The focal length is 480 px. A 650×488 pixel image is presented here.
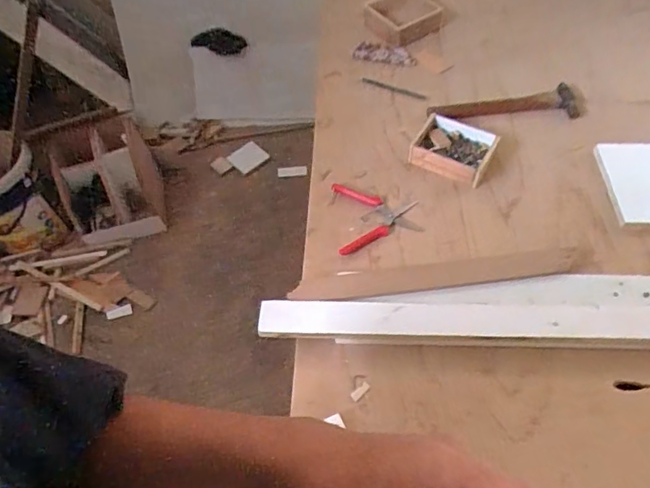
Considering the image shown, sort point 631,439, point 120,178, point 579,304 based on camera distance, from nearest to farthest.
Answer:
point 631,439 < point 579,304 < point 120,178

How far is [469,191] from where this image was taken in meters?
0.850

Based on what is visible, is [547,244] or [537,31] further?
[537,31]

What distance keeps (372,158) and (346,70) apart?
0.282 metres

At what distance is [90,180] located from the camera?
69.78 inches

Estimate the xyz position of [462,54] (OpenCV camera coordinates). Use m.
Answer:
(0.306, -0.420, 1.043)

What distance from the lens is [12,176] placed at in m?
1.651

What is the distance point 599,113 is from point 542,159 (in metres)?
0.194

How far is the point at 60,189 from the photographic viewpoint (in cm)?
180.6

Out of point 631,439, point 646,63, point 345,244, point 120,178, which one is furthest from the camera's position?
point 120,178

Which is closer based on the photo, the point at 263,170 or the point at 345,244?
the point at 345,244

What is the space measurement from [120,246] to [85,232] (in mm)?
169

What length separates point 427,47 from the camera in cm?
105.2

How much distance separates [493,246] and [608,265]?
0.593ft

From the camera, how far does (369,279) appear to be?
2.550 ft

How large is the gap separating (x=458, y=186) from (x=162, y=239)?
129.6 centimetres

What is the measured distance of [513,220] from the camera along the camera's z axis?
0.796 m

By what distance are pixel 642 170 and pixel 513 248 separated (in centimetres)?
31.4

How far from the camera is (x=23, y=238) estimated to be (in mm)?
1751

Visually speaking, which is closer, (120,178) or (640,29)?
(640,29)

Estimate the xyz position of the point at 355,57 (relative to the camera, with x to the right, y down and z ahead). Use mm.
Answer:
(72, -431, 1096)

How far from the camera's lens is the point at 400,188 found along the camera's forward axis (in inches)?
34.34

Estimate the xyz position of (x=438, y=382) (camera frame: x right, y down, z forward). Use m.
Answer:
(0.164, 0.200, 0.682)
